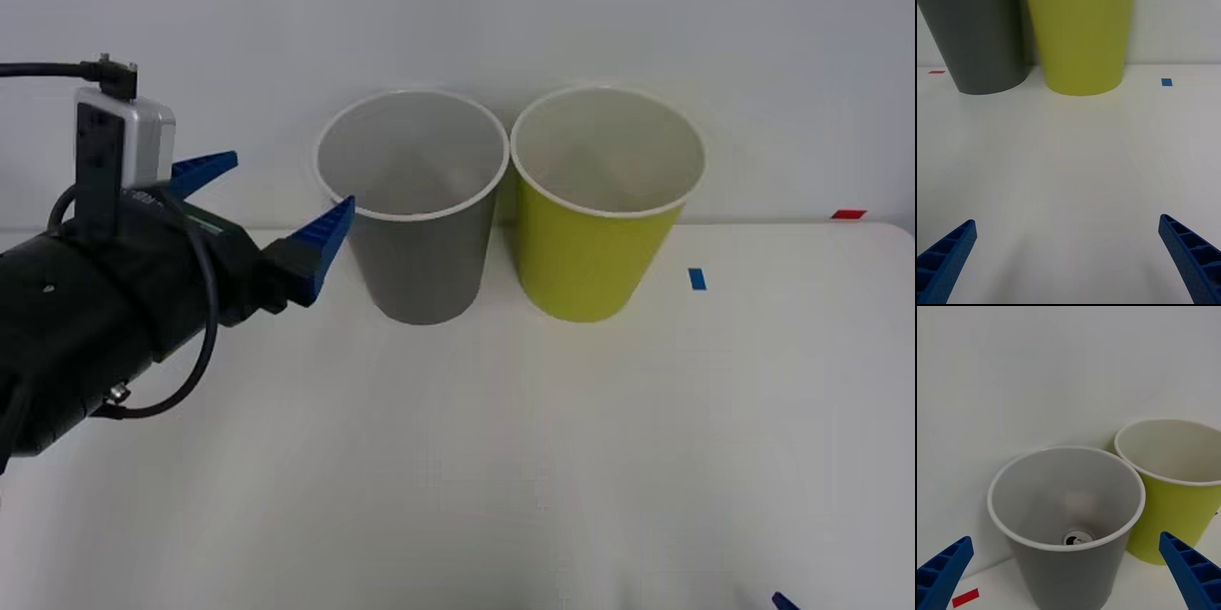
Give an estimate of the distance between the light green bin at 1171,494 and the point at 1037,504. Roughly 0.224 m.
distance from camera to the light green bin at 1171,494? Depth: 0.354 m.
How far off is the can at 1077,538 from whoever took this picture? 0.495 m from the camera.
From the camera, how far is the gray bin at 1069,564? 0.276 m from the camera.
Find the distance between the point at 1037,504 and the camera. About 0.443 m from the camera.
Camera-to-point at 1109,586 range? The camera is 0.384 m from the point at 1109,586.
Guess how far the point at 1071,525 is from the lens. Its depth is about 0.504 m.
